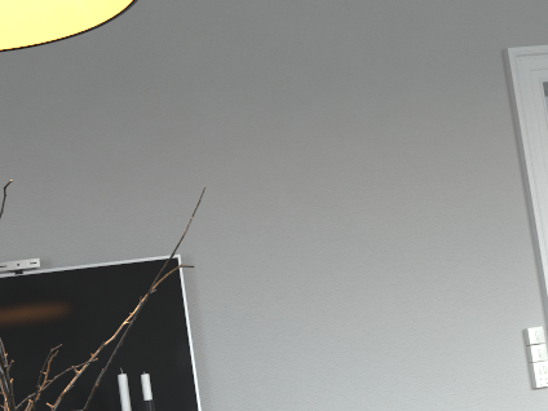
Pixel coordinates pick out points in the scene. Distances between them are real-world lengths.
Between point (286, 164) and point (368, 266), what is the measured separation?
0.47 meters

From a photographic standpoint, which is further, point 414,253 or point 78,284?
point 414,253

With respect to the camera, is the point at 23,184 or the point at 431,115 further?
the point at 431,115

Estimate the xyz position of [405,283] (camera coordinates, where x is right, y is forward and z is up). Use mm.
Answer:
(468, 4073, -279)

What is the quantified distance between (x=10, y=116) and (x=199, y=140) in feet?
2.10

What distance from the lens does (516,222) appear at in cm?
420

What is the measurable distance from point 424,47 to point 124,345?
61.1 inches

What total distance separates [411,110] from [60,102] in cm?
125

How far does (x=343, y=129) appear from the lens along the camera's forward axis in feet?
13.6

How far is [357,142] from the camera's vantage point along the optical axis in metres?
4.14

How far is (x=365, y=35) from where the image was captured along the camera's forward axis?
13.8 ft

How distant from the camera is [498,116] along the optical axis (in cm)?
426

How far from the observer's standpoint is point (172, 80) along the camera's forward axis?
404 centimetres

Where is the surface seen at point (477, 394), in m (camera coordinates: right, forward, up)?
(0.73, 4.05, -0.68)

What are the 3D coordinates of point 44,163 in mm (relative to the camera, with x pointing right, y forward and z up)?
(-774, 3904, 140)

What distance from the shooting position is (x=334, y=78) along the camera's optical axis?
164 inches

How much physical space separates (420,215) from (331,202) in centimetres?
33

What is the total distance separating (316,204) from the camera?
4.06 m

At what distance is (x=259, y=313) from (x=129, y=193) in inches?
23.8

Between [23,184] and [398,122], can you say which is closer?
[23,184]

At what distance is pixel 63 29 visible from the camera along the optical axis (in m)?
1.84
